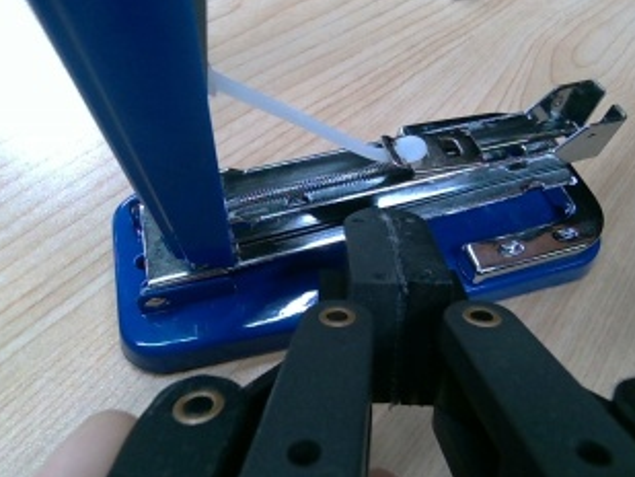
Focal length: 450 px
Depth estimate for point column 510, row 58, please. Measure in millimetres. Maybe 188 millimetres.
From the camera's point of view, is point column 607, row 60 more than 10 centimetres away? yes
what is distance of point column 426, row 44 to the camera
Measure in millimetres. That's 190 millimetres.
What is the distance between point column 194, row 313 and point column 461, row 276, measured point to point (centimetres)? approx 6.7 centimetres
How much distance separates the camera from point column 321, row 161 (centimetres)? About 10.8 centimetres.
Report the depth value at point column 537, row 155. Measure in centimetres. Somewhere near 11.8 centimetres.
